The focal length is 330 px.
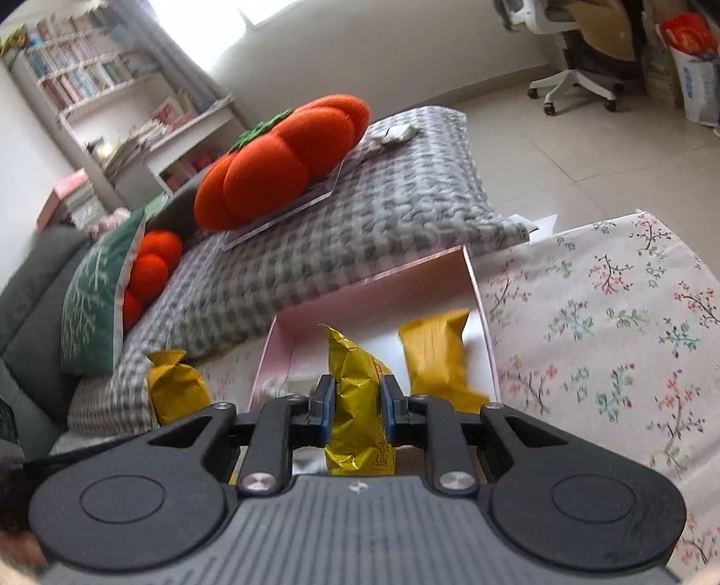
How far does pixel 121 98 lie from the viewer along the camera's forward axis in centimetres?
133.3

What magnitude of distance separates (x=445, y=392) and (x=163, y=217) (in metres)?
0.877

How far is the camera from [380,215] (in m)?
0.404

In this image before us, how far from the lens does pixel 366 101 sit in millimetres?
1809

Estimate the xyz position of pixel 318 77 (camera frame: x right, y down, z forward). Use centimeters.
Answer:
(-23.6, -140.2, 169.6)

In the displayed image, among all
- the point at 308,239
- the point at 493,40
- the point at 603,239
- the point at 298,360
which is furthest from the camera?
the point at 493,40

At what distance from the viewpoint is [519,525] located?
0.136 feet

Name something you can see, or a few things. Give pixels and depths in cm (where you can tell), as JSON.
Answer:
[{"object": "floral cloth", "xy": [607, 315], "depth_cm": 24.1}, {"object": "pink box", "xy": [472, 291]}, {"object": "shiny yellow packet", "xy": [356, 383], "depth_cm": 12.4}]

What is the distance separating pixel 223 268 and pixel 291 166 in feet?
0.699

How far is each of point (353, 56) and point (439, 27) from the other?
566 millimetres

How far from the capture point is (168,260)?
2.370 feet

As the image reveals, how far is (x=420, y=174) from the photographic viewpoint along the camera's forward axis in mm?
434

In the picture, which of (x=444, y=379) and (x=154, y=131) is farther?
(x=154, y=131)

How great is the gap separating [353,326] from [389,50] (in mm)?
1959

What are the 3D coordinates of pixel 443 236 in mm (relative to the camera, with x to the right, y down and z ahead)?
(96, -79, 361)

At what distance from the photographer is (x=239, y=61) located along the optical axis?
5.213 feet

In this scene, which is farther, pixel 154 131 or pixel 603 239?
pixel 154 131

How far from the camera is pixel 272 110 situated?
184.3 cm
